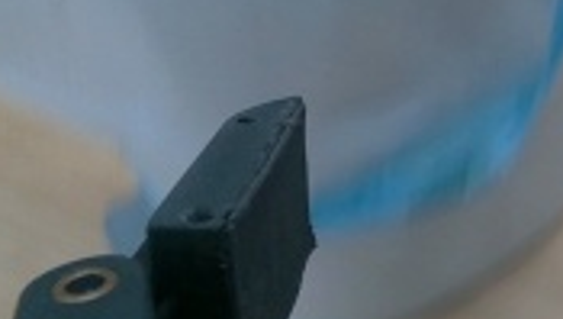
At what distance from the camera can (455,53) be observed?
184 millimetres

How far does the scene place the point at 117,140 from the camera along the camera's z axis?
21.3 cm

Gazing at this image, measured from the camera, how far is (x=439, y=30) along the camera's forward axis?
0.579ft

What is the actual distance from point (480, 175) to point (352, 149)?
0.039 m

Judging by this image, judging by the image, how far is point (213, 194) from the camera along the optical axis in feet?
0.252

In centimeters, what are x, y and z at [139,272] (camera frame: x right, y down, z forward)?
(-1.3, 1.0, 7.1)

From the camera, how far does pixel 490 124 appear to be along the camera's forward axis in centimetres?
19.9

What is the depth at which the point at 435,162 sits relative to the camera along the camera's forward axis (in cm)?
20.0

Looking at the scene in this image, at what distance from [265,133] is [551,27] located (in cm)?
13.8

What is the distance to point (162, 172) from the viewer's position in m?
0.215

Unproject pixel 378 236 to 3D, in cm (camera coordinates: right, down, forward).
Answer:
(3.3, 2.6, 23.8)

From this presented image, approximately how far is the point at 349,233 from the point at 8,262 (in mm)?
195

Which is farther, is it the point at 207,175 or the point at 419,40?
the point at 419,40

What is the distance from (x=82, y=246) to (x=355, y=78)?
216 millimetres

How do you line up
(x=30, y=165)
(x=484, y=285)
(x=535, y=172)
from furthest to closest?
(x=30, y=165) > (x=484, y=285) > (x=535, y=172)

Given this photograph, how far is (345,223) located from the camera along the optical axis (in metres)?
0.208

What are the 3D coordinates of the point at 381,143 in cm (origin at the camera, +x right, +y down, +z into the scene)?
(2.9, -0.5, 19.7)

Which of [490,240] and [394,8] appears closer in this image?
[394,8]

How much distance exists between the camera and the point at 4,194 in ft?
1.309

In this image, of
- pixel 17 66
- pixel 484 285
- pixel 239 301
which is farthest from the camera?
pixel 484 285

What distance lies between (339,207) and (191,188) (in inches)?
5.20

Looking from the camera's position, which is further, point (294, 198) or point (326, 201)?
point (326, 201)
